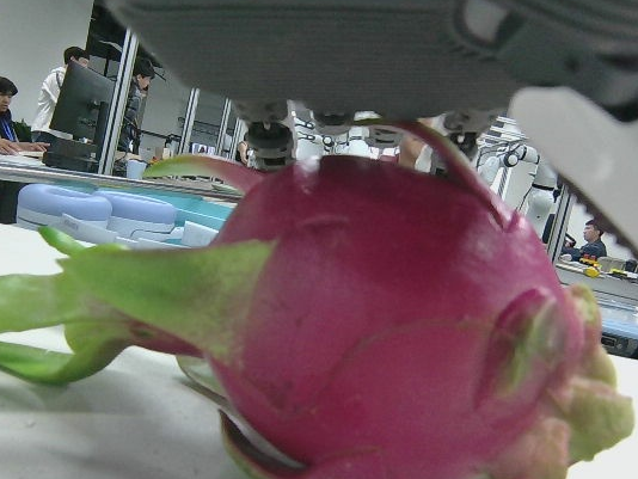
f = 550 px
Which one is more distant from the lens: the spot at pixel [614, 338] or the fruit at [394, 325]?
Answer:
the spot at pixel [614, 338]
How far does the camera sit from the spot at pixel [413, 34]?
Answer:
85 mm
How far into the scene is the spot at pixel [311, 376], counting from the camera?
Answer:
137 mm
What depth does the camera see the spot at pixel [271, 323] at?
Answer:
139 mm
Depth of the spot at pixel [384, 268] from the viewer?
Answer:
129 mm
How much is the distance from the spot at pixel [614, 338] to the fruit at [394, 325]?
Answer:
534 mm
